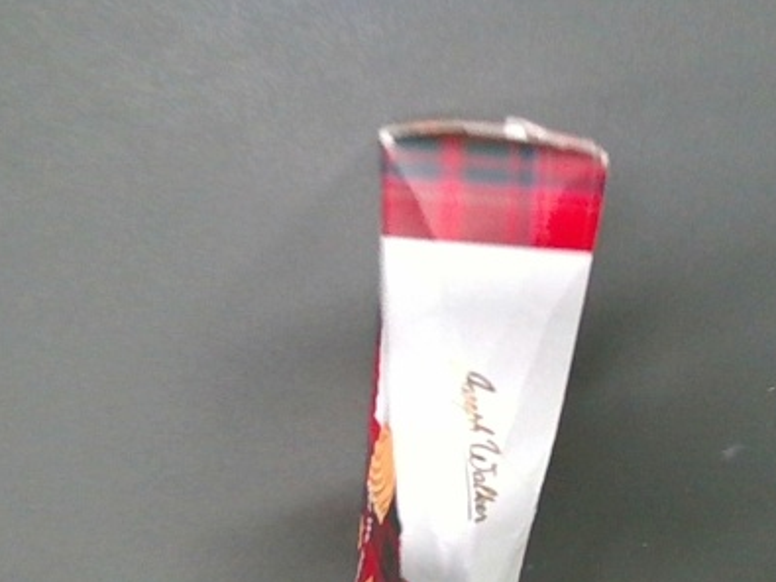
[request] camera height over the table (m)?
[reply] 0.247m.
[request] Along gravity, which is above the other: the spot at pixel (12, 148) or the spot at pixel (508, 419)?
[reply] The spot at pixel (508, 419).
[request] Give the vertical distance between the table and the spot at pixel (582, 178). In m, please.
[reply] 0.102m.
